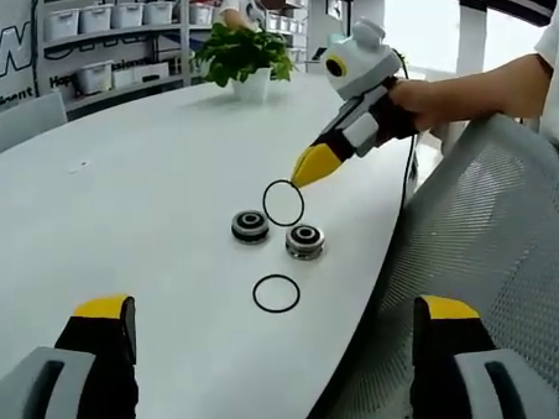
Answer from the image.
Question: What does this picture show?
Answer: It shows a person using a yellow-tipped gripper to hold a thin black ring above a white table with small round parts on it.

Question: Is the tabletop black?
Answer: No, the tabletop is white.

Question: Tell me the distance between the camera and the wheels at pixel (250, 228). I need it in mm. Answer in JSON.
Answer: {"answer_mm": 288}

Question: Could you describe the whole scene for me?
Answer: A white table holds two small metal and black wheel-like parts and a thin black ring, while a yellow-tipped hand-held gripper holds up another black ring. A leafy green plant in a white pot stands farther back on the table. Behind it are shelves with bins, and a grey mesh chair is on the right.

